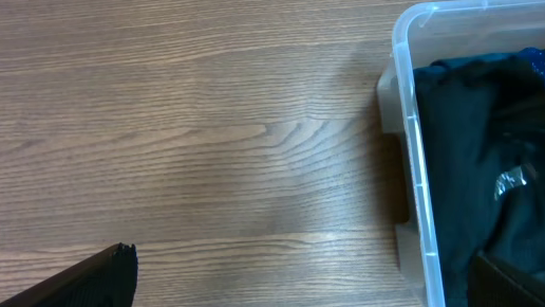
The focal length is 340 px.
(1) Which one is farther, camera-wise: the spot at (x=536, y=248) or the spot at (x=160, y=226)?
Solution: The spot at (x=160, y=226).
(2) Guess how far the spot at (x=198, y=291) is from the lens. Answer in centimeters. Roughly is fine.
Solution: Around 39 centimeters.
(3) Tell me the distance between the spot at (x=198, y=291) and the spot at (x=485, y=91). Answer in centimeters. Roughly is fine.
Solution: Around 34 centimeters.
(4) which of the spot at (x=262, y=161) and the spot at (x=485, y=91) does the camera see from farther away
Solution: The spot at (x=262, y=161).
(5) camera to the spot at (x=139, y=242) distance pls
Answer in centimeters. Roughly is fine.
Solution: Around 39 centimeters.
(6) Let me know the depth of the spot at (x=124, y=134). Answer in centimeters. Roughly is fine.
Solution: Around 40 centimeters.
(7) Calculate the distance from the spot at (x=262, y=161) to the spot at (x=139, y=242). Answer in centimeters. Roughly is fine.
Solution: Around 16 centimeters.
